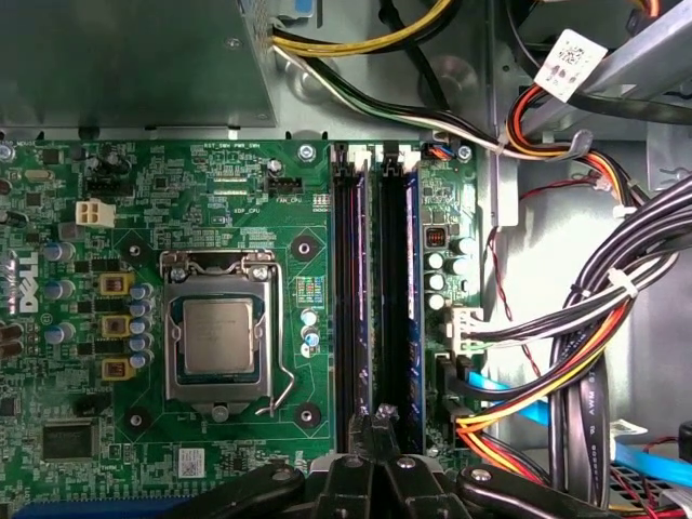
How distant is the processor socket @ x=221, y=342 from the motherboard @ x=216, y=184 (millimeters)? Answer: 70 millimeters.
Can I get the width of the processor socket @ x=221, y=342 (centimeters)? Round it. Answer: 3 centimeters.
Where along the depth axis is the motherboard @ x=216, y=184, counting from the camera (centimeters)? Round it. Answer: 19 centimeters.
